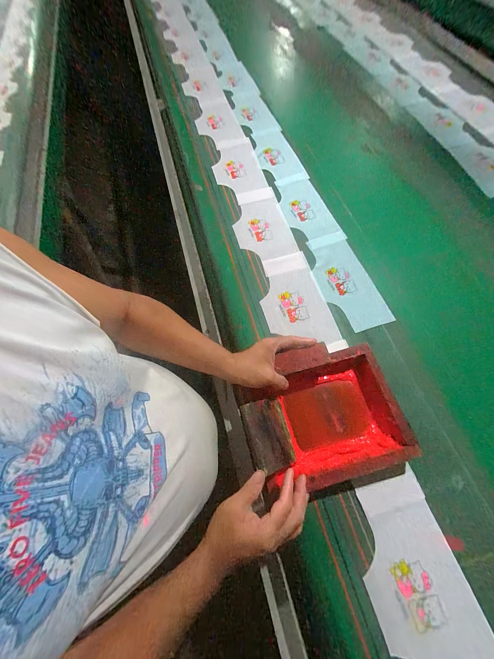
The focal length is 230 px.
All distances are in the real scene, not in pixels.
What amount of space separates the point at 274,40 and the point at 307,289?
5.268 feet

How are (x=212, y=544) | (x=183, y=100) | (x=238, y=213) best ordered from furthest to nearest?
(x=183, y=100), (x=238, y=213), (x=212, y=544)

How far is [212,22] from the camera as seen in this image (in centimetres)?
109.9

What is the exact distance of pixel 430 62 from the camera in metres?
1.02

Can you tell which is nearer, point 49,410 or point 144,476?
point 49,410

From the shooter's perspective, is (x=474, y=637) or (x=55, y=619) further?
(x=474, y=637)

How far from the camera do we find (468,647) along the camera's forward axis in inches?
13.01

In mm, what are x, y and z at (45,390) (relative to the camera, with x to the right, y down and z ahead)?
(-175, 53, 199)

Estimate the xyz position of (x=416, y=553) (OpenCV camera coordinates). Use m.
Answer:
(0.279, 0.368, 0.377)

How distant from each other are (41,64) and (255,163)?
1.79 metres

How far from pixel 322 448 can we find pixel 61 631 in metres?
0.39

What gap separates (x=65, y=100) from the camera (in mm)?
1527

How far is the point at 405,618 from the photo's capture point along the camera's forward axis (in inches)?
13.56

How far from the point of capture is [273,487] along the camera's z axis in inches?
15.10

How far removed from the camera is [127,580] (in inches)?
10.30

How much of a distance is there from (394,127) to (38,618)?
1.17 meters

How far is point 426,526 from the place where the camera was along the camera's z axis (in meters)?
0.39

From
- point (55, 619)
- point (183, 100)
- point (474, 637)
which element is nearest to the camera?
point (55, 619)

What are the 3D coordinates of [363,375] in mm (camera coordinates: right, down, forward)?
(231, 92, 454)

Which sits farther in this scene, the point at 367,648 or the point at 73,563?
the point at 367,648

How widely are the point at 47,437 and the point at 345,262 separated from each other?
64.3 centimetres

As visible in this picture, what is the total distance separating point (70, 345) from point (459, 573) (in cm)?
64.7

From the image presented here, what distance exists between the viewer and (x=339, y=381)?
1.540 ft
